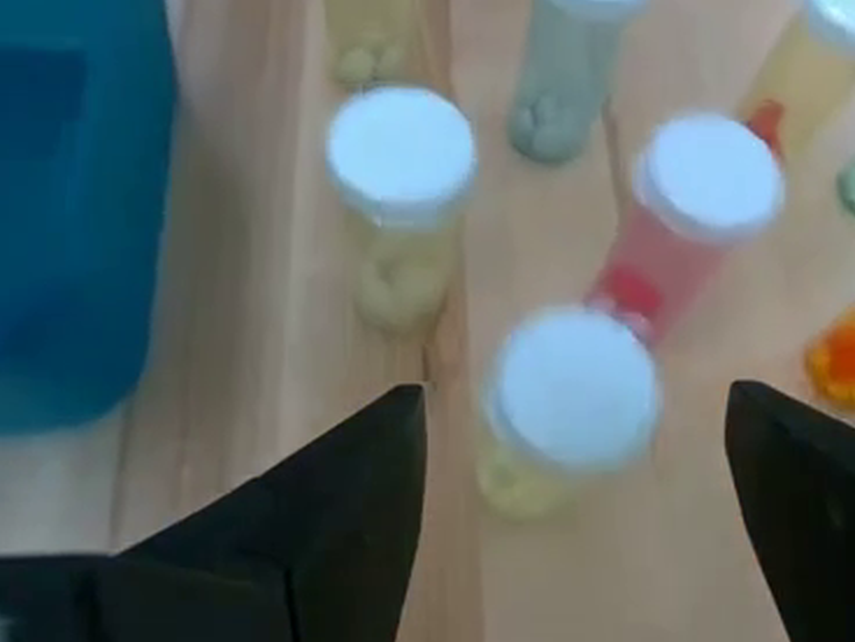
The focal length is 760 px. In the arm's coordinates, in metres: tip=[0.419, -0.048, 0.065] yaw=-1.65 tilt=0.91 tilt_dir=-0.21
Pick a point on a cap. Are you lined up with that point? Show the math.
Cap: at (575, 384)
Where the gripper would land if lowered straight down: (573, 438)
Offset right in the picture ≈ 0.000 m
Offset up in the picture ≈ 0.008 m
Picture right, in the arm's axes = (cos(yaw), sin(yaw)) = (cos(-1.65), sin(-1.65)) = (-0.079, -0.997)
Picture up, in the arm's axes = (-sin(yaw), cos(yaw)) = (0.997, -0.079)
Move = offset right * picture right + offset up * picture up = 0.000 * (-0.079, -0.997) + 0.008 * (0.997, -0.079) = (0.008, -0.001) m
Goal = tip + move = (0.419, -0.048) + (0.008, -0.001) = (0.427, -0.049) m
Distance to move = sqrt(0.008^2 + (-0.001)^2) = 0.008 m
Lined up (within 0.02 m)? 0.008 < 0.02, so yes
